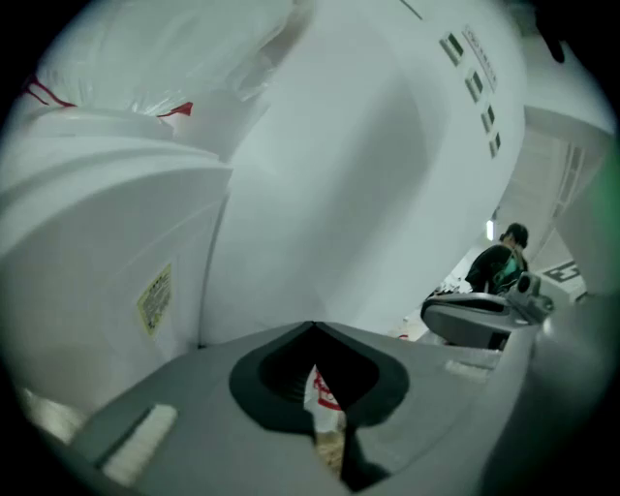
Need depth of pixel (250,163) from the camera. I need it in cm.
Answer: About 20.3 centimetres.
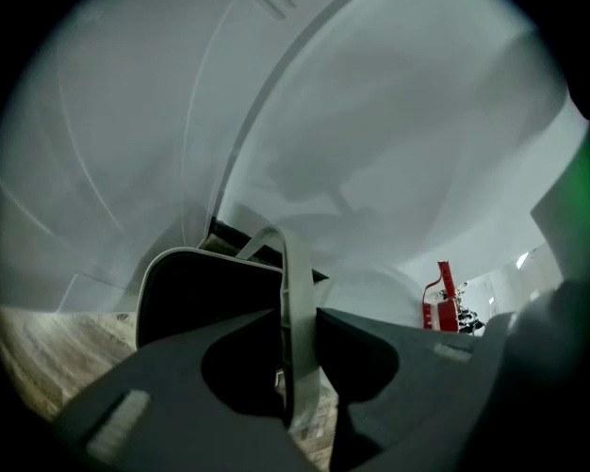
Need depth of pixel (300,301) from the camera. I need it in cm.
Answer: About 8.9 centimetres.
